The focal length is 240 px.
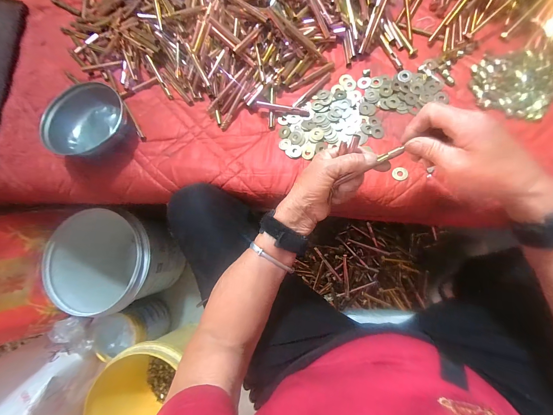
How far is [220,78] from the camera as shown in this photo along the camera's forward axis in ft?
1.374

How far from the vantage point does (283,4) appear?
40.2cm

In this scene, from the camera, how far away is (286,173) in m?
0.385

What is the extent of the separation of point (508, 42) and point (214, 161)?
1.707 feet

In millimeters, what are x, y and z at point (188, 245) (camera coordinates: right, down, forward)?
(-131, 57, 353)

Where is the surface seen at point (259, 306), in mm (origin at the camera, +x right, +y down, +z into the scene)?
(-21, 127, 305)

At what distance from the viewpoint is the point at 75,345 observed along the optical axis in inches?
26.82

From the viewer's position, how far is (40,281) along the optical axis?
623mm

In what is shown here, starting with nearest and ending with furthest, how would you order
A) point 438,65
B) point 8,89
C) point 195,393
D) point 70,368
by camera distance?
point 195,393, point 438,65, point 8,89, point 70,368

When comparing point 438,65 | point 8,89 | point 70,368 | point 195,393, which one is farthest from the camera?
point 70,368

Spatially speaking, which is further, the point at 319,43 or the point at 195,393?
the point at 319,43

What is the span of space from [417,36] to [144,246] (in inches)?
28.34

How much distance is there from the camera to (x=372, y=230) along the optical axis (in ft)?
1.929

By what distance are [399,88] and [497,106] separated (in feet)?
0.484

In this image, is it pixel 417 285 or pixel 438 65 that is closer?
pixel 438 65

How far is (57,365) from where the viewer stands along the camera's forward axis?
0.666 metres

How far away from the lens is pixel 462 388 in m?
0.271

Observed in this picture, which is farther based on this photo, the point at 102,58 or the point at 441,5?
the point at 102,58

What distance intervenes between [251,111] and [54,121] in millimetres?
336

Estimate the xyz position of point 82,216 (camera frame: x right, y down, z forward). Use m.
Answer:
(-0.599, 0.027, 0.736)

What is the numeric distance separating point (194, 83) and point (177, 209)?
0.794 feet

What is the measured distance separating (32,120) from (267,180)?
0.491 m

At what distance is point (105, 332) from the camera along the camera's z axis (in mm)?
693
